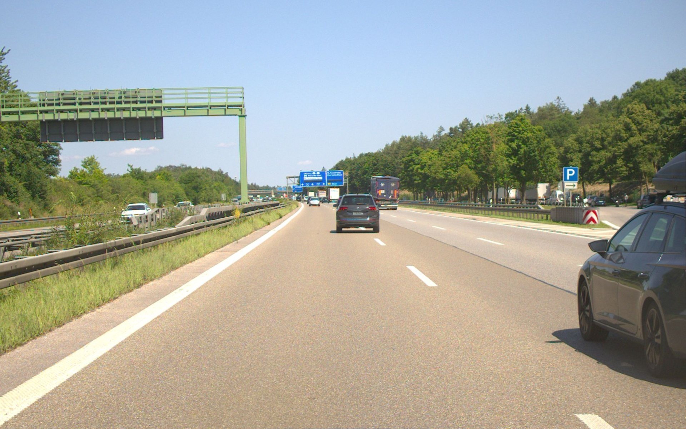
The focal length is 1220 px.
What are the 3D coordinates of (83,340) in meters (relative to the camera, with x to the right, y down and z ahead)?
(-2.85, 1.42, 13.53)

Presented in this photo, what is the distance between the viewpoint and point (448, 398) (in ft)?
31.7

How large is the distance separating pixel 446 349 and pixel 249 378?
2.83m

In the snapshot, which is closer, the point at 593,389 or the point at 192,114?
the point at 593,389

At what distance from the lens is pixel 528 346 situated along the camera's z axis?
42.7 feet

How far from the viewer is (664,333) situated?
977 centimetres

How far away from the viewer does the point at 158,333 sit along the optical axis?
14.2 meters

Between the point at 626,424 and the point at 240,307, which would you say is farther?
the point at 240,307

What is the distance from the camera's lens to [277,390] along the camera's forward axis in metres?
9.99

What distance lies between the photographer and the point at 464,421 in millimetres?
8720

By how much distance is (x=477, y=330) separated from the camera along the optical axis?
47.6 feet

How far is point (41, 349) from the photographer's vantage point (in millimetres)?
12651

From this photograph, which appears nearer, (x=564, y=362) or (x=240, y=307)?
(x=564, y=362)

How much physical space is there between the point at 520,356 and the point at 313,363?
6.93 feet

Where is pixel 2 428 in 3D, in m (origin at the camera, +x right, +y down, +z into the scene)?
(-2.31, 1.48, 8.36)

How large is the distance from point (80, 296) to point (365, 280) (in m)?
8.63

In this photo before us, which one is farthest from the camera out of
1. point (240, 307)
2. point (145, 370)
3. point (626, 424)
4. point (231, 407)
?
point (240, 307)

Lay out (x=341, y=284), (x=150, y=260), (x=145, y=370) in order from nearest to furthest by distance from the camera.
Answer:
(x=145, y=370), (x=341, y=284), (x=150, y=260)

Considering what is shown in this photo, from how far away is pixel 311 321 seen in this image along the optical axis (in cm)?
1564

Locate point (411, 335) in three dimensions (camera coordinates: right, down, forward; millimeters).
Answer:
(809, 1431, 14079)

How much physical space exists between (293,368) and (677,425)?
3.90 meters

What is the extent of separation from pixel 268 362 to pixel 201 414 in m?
2.81

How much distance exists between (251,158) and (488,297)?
60.7m
